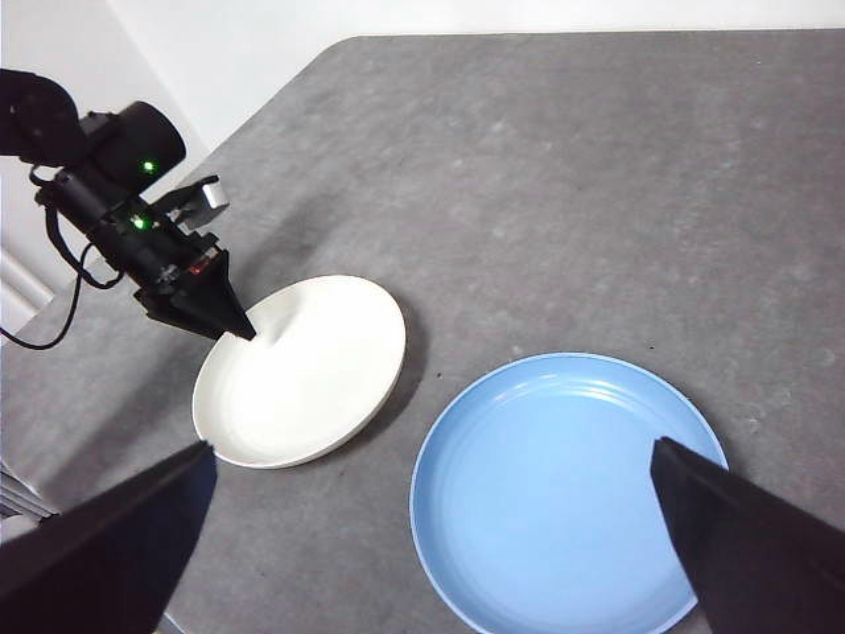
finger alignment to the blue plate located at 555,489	81 millimeters to the right, 180 millimeters down.
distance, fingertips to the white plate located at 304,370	435 millimeters.
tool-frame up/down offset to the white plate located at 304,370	171 millimeters down.
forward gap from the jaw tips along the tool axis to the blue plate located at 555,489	224 millimeters.
